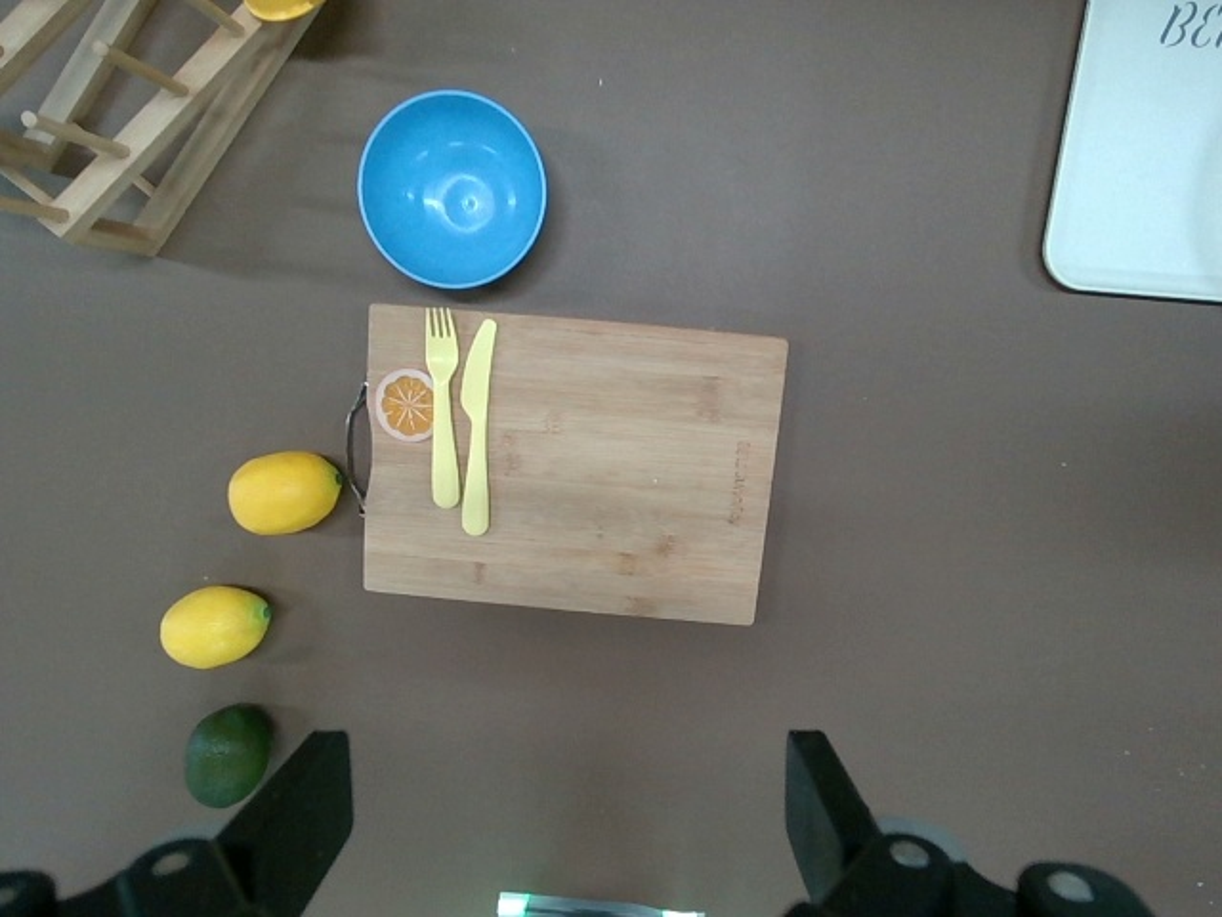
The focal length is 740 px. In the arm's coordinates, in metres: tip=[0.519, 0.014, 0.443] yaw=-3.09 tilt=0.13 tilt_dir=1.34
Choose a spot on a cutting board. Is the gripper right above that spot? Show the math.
Cutting board: at (631, 430)
Spot straight below the gripper: (624, 427)
Error right in the image ≈ 0.005 m
Error up in the image ≈ -0.003 m
Image right, in the arm's axes = (cos(yaw), sin(yaw)) = (cos(-3.09), sin(-3.09)) = (-0.999, -0.052)
Image up, in the arm's axes = (-sin(yaw), cos(yaw)) = (0.052, -0.999)
Move = error right * image right + error up * image up = 0.005 * (-0.999, -0.052) + (-0.003) * (0.052, -0.999) = (-0.005, 0.003) m
Goal = tip + move = (0.519, 0.014) + (-0.005, 0.003) = (0.514, 0.017) m
Length of the move = sqrt((-0.005)^2 + 0.003^2) = 0.006 m
Lined up (within 0.02 m)? 0.006 < 0.02, so yes
